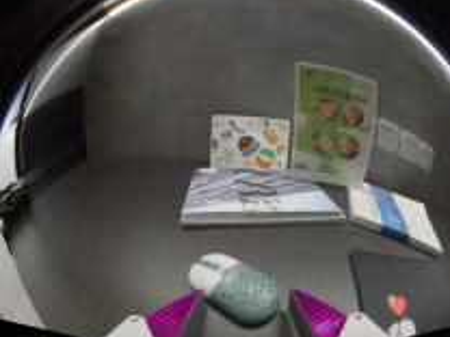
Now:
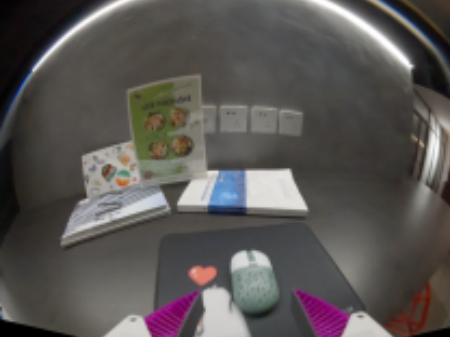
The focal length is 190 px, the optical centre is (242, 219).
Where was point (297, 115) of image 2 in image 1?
[430, 152]
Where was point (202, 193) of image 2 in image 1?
[370, 207]
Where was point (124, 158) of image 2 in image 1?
[271, 136]
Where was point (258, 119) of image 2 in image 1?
[406, 145]
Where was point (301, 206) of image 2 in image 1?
[437, 246]
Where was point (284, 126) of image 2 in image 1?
[421, 158]
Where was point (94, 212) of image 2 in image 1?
[234, 190]
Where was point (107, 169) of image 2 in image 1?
[246, 141]
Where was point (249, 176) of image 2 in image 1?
[397, 200]
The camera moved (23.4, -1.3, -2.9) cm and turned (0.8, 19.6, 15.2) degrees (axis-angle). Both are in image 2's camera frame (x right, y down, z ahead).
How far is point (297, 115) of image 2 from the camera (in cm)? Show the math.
Match in image 1: (430, 152)
Lens distortion: too large to triangulate
Depth ≈ 57.1 cm
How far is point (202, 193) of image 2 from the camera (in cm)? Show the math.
Match in image 1: (370, 207)
Lens distortion: too large to triangulate
Depth ≈ 45.3 cm
